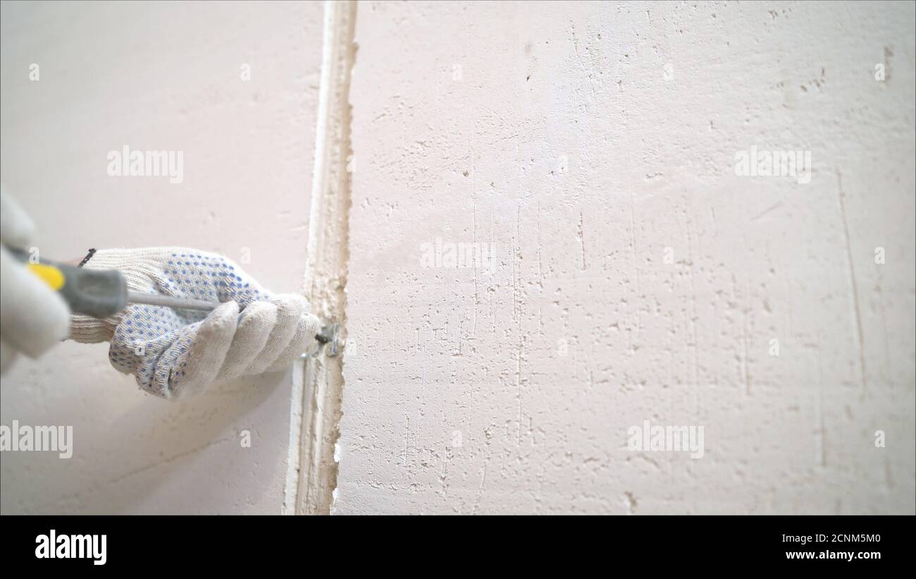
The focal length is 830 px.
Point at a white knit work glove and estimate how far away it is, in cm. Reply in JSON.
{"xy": [189, 331], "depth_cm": 58.3}
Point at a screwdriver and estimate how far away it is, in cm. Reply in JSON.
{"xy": [118, 293], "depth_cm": 47.3}
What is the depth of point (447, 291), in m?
0.647
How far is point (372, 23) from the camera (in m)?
0.750
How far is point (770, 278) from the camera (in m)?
0.546
